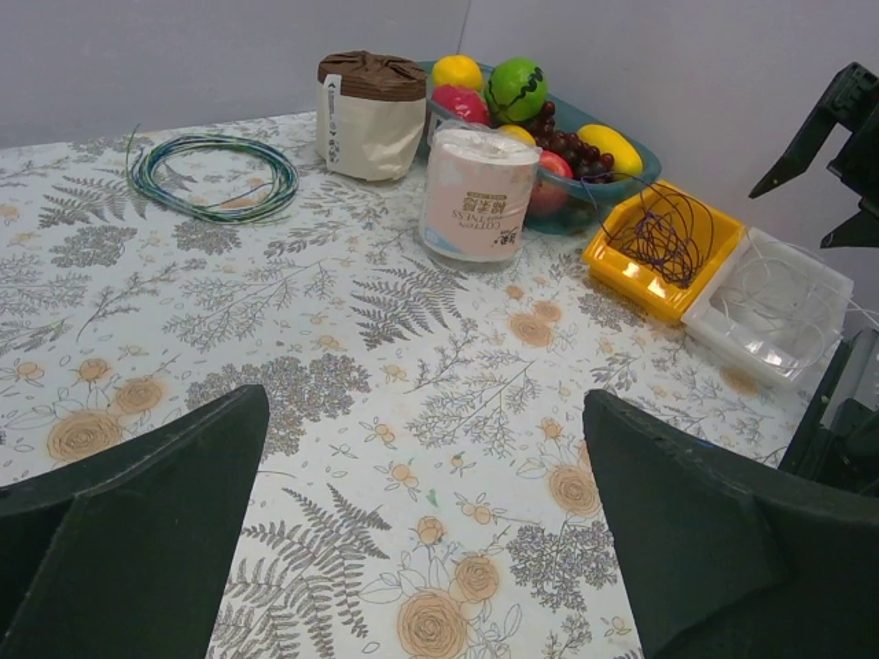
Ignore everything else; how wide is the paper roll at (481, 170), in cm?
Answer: Around 10 cm.
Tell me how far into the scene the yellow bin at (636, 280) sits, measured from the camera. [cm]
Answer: Around 56 cm.
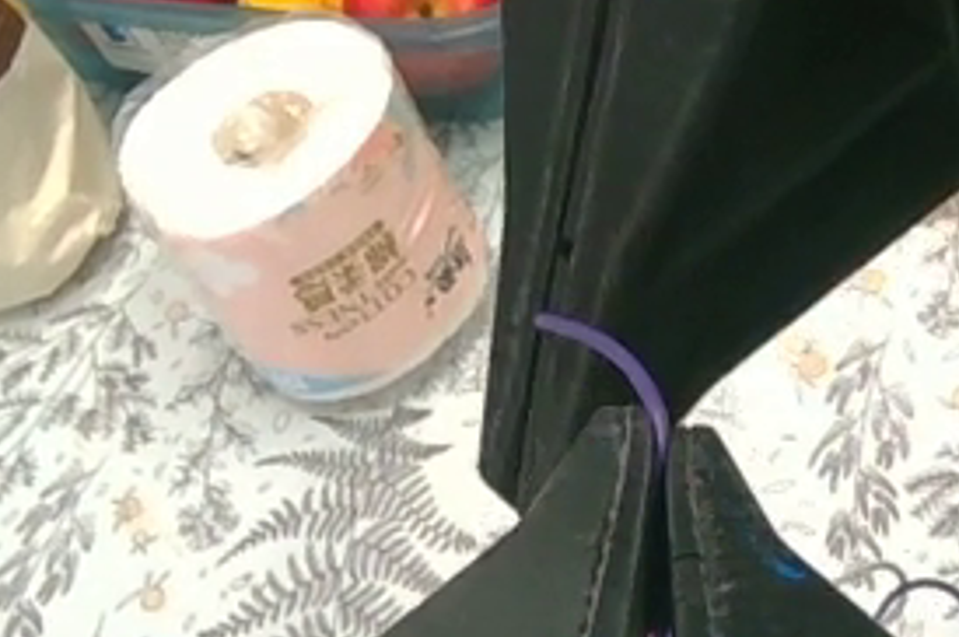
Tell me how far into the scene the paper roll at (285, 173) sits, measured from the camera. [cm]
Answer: Around 48 cm.
